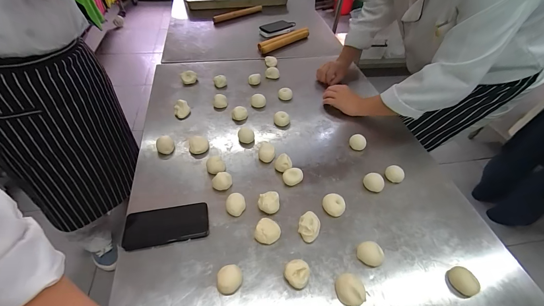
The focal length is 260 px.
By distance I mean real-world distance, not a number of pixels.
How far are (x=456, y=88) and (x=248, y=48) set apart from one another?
0.778m

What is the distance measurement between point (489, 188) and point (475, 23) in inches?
52.69

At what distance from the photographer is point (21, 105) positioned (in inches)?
27.21

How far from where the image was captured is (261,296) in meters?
0.469

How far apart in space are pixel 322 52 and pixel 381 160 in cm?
70.1

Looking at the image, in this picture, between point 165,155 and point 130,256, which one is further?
point 165,155

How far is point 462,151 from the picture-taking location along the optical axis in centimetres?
191.8

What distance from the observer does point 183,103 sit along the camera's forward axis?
791 mm

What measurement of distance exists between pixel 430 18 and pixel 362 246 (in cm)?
62.1

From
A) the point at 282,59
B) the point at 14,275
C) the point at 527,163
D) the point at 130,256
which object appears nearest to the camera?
the point at 14,275

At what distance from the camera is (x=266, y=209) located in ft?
1.865

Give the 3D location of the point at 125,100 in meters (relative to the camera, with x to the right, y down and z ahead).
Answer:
(-1.029, -0.366, 1.809)

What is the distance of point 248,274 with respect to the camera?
0.489 m

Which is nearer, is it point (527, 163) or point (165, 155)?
point (165, 155)

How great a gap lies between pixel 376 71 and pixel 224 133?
6.221 feet

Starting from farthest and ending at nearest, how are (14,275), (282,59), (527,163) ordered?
1. (527,163)
2. (282,59)
3. (14,275)

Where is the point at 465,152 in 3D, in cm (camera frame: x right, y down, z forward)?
(142.7, -0.7, 190.5)

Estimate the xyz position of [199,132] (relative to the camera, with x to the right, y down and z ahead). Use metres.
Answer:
(-0.215, -0.060, 0.761)

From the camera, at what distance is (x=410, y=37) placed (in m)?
0.787

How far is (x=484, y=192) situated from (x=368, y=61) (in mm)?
1289

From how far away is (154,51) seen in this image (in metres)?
2.445

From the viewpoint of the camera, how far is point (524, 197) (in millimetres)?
1306

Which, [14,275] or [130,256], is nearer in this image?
[14,275]
